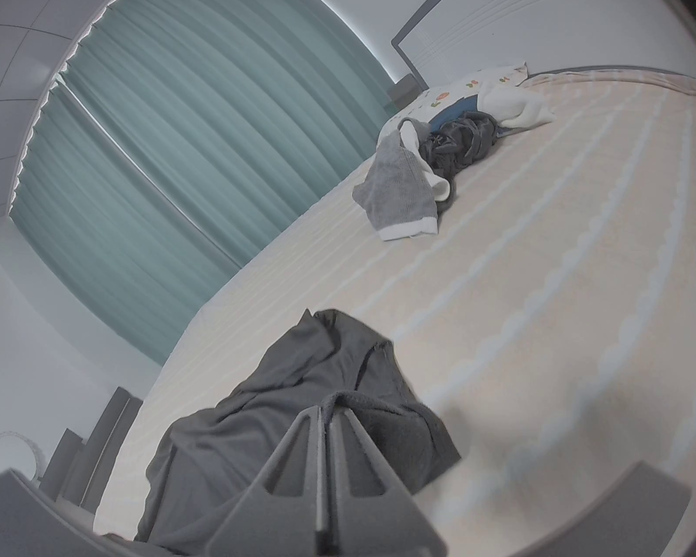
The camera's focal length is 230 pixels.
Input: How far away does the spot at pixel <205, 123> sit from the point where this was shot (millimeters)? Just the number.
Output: 1144
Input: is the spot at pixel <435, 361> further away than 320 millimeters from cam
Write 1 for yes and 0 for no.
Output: 0
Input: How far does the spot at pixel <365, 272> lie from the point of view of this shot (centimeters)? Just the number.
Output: 35.8
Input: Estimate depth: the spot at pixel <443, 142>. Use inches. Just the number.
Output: 15.1
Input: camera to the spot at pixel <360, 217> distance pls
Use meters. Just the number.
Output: 0.553
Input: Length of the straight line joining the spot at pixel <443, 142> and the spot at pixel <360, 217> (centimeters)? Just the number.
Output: 25.2
